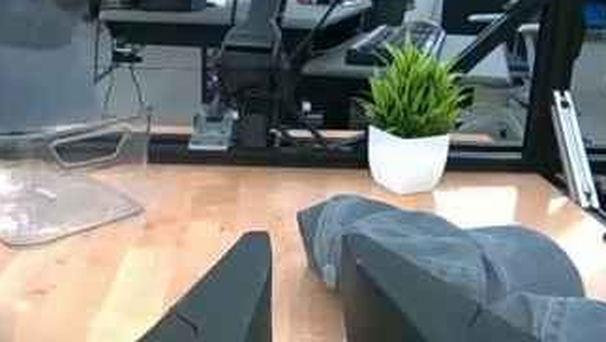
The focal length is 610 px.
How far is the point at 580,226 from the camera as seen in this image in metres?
0.655

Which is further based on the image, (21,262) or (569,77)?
(569,77)

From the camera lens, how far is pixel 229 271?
3.45 inches

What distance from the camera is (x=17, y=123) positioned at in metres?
0.557

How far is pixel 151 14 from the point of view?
3.836ft

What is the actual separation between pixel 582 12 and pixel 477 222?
30.2cm

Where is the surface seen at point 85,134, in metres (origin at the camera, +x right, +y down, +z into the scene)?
(-0.209, -0.035, 0.563)

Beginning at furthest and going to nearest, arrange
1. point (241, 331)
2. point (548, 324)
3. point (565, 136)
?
1. point (565, 136)
2. point (548, 324)
3. point (241, 331)

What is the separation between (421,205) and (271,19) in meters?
0.296

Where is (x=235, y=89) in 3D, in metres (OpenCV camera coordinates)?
(-0.086, -0.102, 0.752)

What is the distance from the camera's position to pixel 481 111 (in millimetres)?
914

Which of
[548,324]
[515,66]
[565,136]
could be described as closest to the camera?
[548,324]

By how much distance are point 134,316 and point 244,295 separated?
1.290ft

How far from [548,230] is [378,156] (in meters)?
0.193

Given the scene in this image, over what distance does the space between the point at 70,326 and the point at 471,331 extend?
40.9cm

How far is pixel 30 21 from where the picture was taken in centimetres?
53.5

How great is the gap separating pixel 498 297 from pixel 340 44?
0.821m

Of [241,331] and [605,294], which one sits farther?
[605,294]

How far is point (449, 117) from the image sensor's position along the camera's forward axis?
0.687 meters

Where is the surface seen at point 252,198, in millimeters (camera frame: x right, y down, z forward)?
(-57, 30, 672)

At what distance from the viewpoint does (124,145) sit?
1.930ft

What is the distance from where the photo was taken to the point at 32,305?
1.459ft

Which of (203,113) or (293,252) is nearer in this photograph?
(293,252)
